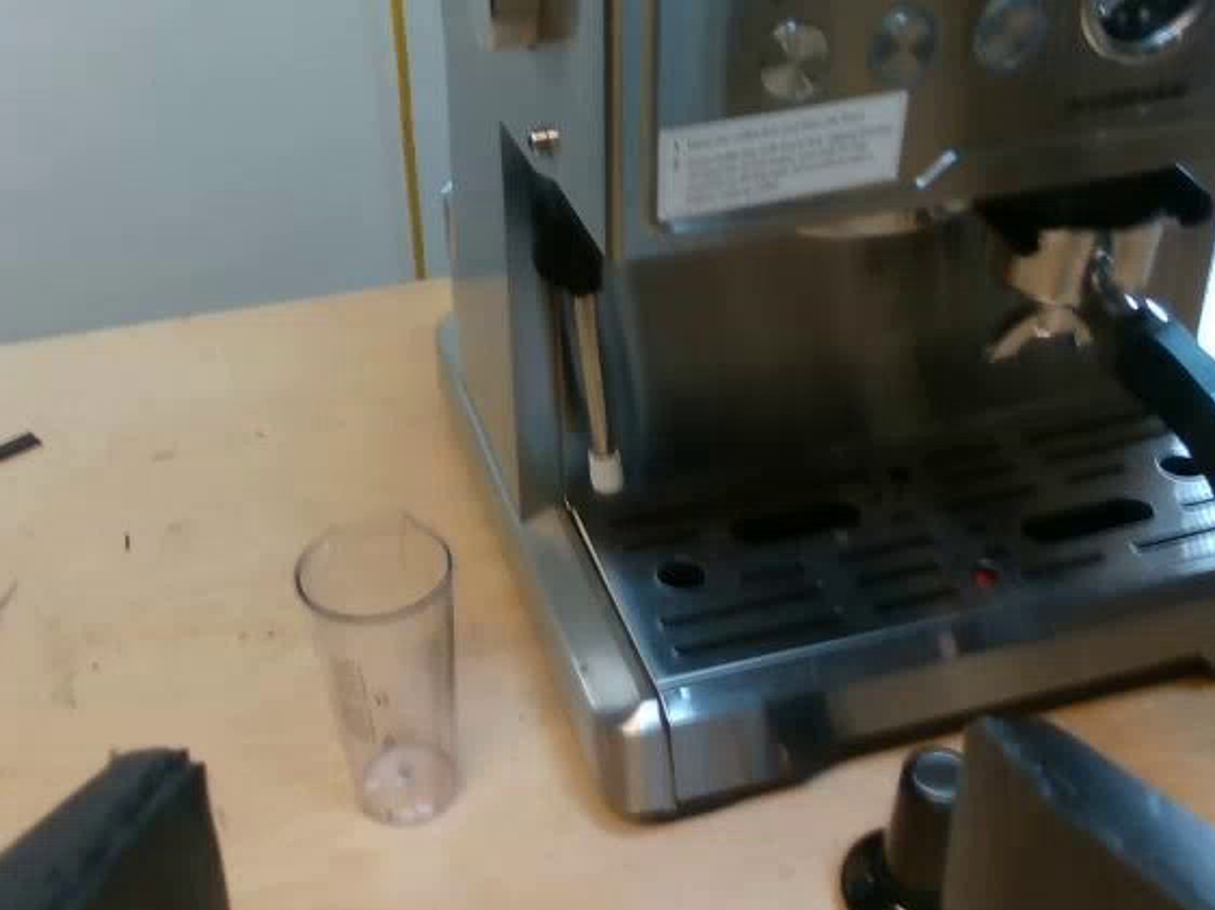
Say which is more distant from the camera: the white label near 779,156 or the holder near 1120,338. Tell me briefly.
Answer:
The holder is further.
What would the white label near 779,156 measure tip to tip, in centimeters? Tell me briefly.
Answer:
6.7 centimeters.
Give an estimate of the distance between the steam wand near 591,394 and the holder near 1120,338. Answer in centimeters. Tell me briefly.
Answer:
Around 18.2 centimeters.
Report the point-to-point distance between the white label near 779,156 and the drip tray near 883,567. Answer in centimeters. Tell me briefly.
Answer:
Roughly 20.7 centimeters in a straight line.
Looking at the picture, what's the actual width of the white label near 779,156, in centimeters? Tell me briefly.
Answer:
I'd estimate 2.5 centimeters.
